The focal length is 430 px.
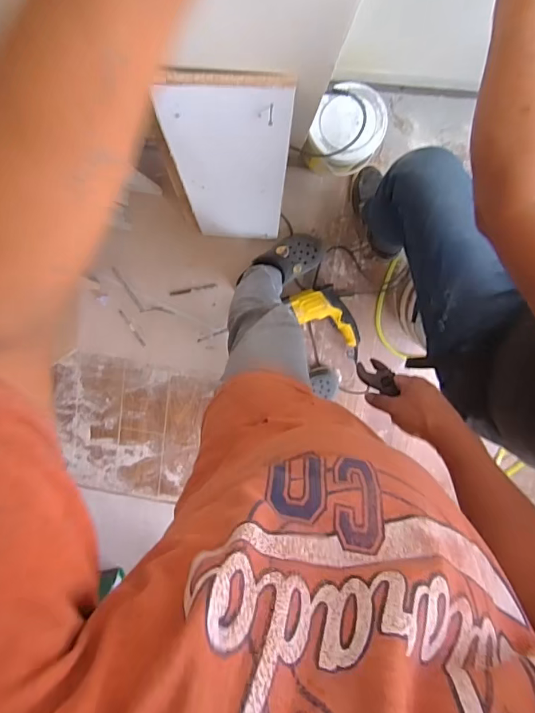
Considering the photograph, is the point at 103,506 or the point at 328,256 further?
the point at 103,506

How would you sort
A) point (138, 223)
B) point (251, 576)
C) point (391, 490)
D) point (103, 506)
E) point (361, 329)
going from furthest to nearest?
point (103, 506) → point (361, 329) → point (138, 223) → point (391, 490) → point (251, 576)

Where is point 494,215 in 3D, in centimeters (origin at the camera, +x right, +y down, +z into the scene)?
(25.4, -16.7, 51.1)

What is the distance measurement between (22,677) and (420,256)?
76.9 centimetres

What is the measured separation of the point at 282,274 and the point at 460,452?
708 mm

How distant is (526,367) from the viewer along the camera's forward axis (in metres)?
0.667

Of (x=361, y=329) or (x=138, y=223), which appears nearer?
(x=138, y=223)

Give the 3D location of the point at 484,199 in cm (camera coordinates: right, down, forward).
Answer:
(24.6, -18.7, 51.2)

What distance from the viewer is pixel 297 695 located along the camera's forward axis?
0.219 metres

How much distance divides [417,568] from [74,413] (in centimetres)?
129.8

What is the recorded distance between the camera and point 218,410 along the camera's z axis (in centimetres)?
61.0

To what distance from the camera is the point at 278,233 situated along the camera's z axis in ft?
3.785

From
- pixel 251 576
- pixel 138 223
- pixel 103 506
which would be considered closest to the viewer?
pixel 251 576

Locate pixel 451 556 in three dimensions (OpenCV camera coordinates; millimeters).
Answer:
(122, 132, 340)

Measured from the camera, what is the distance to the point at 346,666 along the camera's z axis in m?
0.241

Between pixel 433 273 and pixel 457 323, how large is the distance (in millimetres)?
96

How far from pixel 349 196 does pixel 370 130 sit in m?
0.236

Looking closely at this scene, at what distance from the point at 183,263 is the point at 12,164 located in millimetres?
1071

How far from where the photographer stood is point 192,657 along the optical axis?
19.2 cm

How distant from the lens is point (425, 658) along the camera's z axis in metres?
0.273

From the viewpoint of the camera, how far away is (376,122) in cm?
93.4

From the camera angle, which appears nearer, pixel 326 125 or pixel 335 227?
pixel 326 125

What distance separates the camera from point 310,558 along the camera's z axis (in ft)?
0.974
